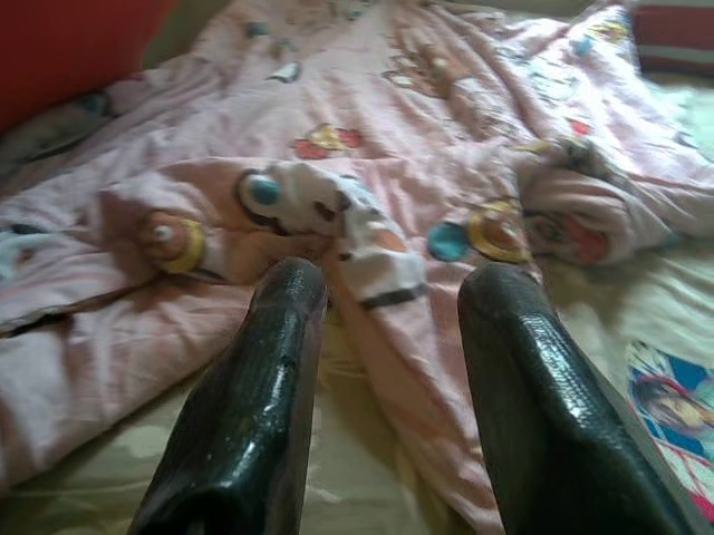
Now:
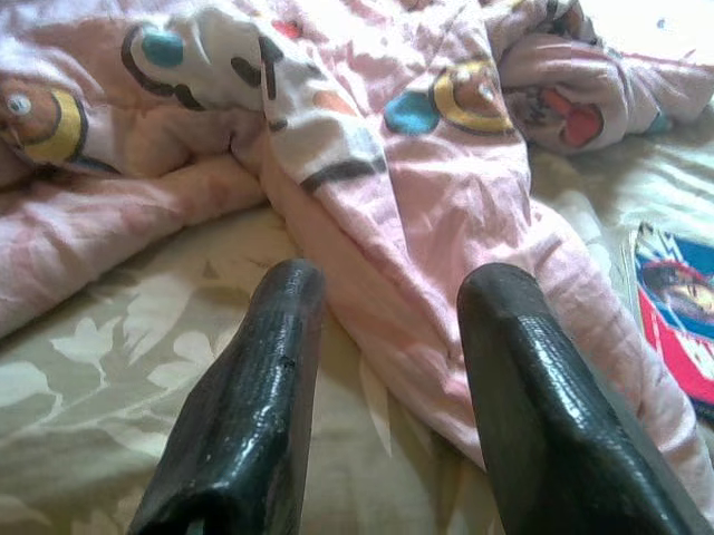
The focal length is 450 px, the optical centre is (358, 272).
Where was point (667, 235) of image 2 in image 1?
[658, 352]
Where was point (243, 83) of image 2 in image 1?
[320, 217]
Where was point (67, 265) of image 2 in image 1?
[190, 355]
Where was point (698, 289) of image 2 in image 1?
[681, 402]
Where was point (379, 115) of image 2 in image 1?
[423, 238]
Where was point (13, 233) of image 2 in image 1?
[153, 327]
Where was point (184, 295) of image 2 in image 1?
hidden
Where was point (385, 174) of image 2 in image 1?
[424, 296]
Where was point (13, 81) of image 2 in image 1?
[161, 214]
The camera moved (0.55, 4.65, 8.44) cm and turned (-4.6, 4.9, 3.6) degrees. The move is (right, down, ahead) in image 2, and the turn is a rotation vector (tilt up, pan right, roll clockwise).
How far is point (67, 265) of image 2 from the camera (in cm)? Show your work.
Match in image 1: (190, 355)
Lens distortion: small
With the camera's turn undone = (190, 355) rotated by (4.6, -4.9, -3.6) degrees = (152, 332)
Parallax in x = 152 - 67 = 85 px
Pixels from centre = 152 - 358 = -206 px
Depth = (focal length * move right - pixels from centre * move ahead) / parallax = (450 * 0.55 - (-206) * 8.44) / 85 = (247.5 - (-1738.64)) / 85 = 1986.14 / 85 = 23.4 cm
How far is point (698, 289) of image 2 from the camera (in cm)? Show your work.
Match in image 1: (681, 402)
Lens distortion: small
With the camera's turn undone = (681, 402) rotated by (4.6, -4.9, -3.6) degrees = (627, 340)
Parallax in x = 627 - 698 = -71 px
Pixels from centre = 627 - 358 = 269 px
Depth = (focal length * move right - pixels from centre * move ahead) / parallax = (450 * 0.55 - 269 * 8.44) / (-71) = (247.5 - 2270.36) / (-71) = -2022.86 / (-71) = 28.5 cm
